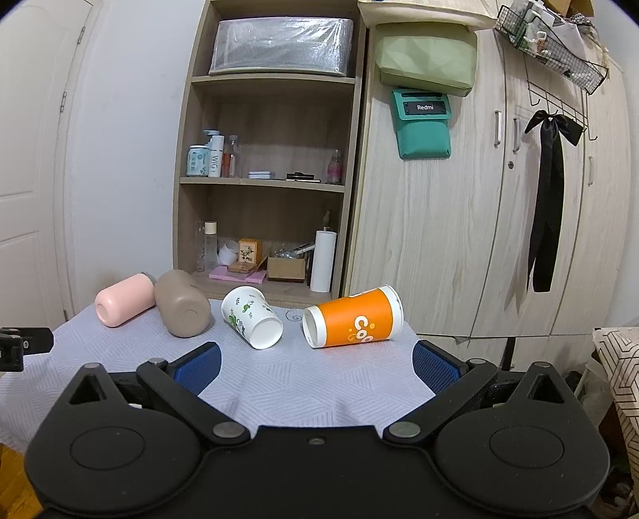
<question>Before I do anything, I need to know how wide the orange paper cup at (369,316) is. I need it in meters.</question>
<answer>Around 0.069 m</answer>
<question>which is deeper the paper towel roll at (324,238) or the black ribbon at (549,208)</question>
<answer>The paper towel roll</answer>
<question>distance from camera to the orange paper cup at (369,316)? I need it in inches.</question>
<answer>Around 16.5 in</answer>
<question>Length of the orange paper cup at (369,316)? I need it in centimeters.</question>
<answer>Around 15.2 cm</answer>
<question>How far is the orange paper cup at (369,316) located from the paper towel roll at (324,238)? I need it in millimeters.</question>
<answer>Around 449 mm</answer>
